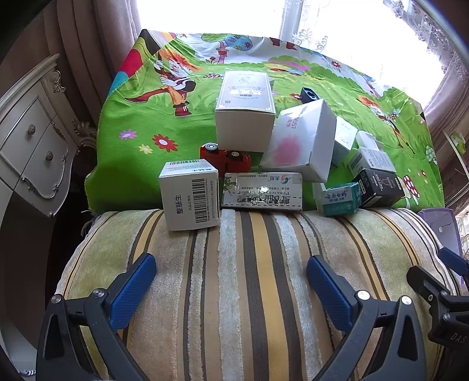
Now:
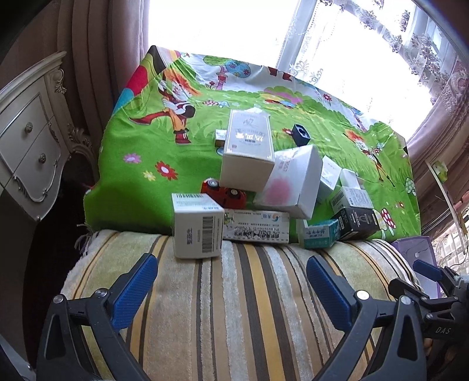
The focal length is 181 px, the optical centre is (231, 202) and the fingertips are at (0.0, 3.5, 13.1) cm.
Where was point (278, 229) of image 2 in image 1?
[288, 193]
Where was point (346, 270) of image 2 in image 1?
[370, 241]
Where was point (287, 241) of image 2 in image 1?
[300, 207]
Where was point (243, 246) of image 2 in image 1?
[248, 214]
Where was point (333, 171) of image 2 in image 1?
[348, 131]
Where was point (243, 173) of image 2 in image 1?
[240, 129]
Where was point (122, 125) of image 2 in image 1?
[117, 105]
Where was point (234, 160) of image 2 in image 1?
[228, 115]
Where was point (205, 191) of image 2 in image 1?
[203, 156]
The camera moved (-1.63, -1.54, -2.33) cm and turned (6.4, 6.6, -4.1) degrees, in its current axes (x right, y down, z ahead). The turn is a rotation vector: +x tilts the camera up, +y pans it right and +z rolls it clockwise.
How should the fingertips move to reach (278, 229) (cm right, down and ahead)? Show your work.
Match in image 1: (288, 193)
Lens distortion: small
Corrected for the turn = (288, 193) rotated by (-6.4, -6.6, 4.1) degrees = (266, 216)
Parallax in y = 216 - 229 = -13 px
Pixels from centre = 216 - 202 = 14 px
Depth = (focal length * move down - pixels from centre * move ahead) / parallax = (181 * (-1.54) - 14 * (-2.33)) / (-13) = (-278.74 - (-32.62)) / (-13) = -246.12 / (-13) = 18.9 cm
Right of the camera ≈ 5.1 cm
Down from the camera ≈ 2.9 cm
From the fingertips = (right, down, depth) - fingertips = (5.1, 2.9, 18.9) - (0.0, 3.5, 13.1) = (5.1, -0.6, 5.8) cm
Would the fingertips close on that exact spot? no
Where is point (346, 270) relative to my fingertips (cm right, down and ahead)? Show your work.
Match in image 1: (370, 241)
Lens distortion: too large to triangulate
Depth ≈ 14.5 cm
Right of the camera ≈ 11.5 cm
Down from the camera ≈ 6.8 cm
From the fingertips = (right, down, depth) - fingertips = (11.5, 6.8, 14.5) - (0.0, 3.5, 13.1) = (11.5, 3.3, 1.4) cm
Would the fingertips close on that exact spot? no
